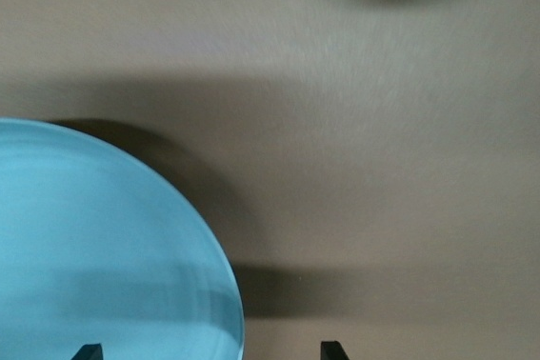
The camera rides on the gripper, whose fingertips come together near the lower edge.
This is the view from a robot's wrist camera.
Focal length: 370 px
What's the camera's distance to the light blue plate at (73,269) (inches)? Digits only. 7.5
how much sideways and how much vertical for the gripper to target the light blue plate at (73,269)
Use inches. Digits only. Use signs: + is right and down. (-2.9, -1.1)
